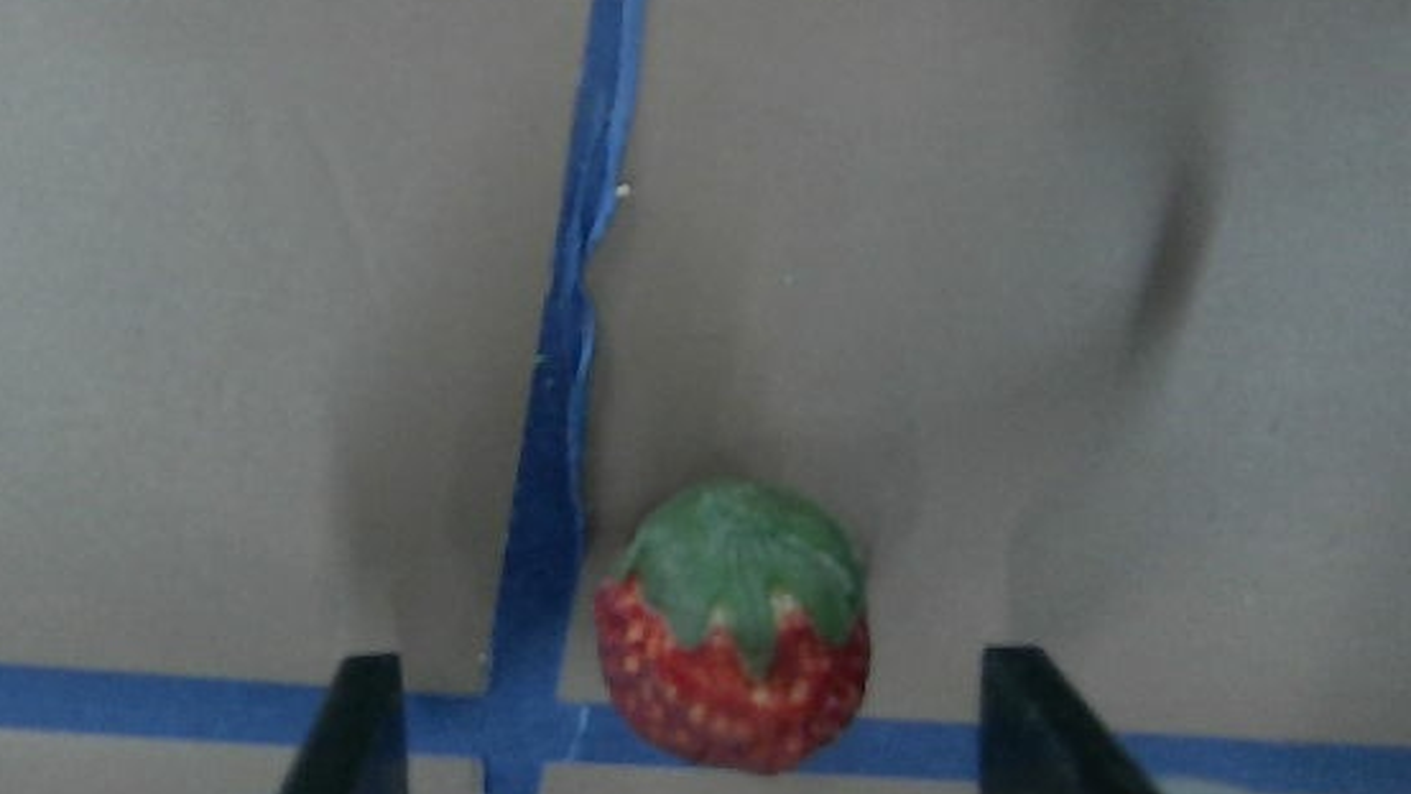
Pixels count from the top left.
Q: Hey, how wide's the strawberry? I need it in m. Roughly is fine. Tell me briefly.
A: Close to 0.03 meters.
